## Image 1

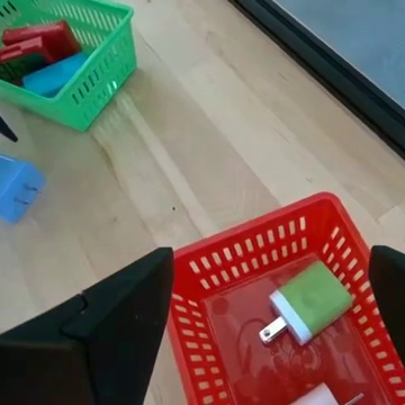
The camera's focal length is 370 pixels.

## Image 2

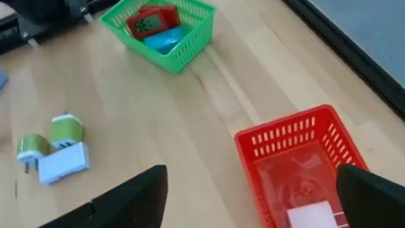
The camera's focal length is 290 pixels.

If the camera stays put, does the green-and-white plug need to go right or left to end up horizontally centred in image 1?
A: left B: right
A
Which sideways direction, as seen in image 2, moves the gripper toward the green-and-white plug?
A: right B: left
B
